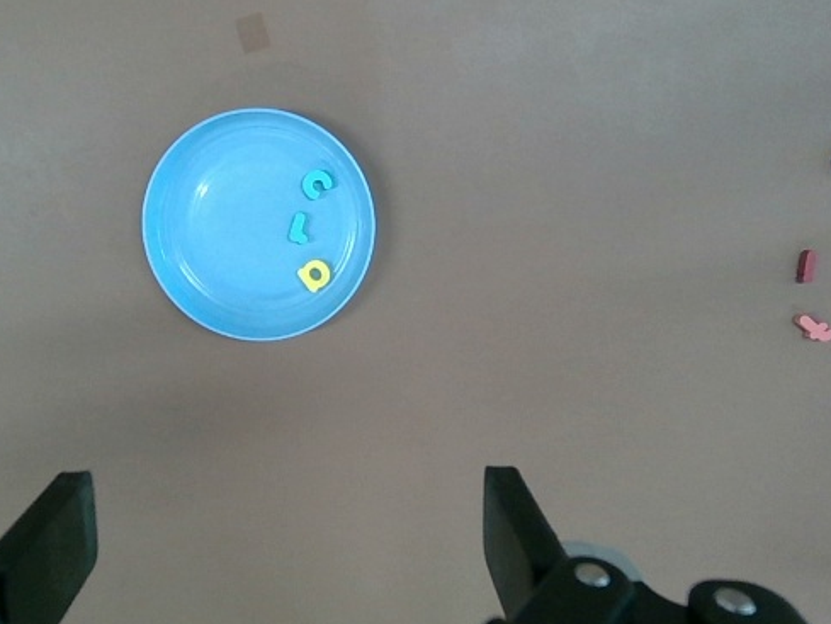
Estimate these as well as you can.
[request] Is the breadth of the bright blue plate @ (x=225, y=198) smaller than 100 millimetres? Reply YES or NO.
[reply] NO.
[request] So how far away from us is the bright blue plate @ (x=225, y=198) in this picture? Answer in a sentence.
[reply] Judging by eye, the bright blue plate @ (x=225, y=198) is 569 millimetres from the camera.
